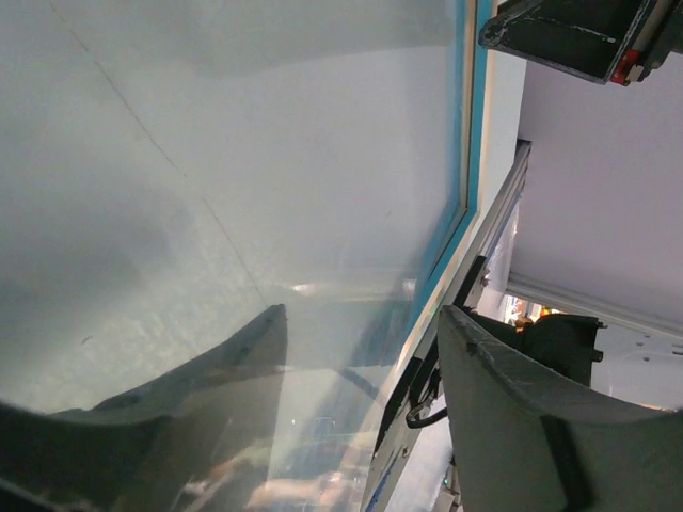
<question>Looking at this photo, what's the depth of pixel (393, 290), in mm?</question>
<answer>316 millimeters</answer>
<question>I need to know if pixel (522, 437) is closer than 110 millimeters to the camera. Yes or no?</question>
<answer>Yes</answer>
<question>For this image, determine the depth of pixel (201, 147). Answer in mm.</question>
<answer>135 millimeters</answer>
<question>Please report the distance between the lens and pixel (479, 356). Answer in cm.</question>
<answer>9.5 centimeters</answer>
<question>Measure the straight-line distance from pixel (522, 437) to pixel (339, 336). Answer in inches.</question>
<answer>7.6 inches</answer>
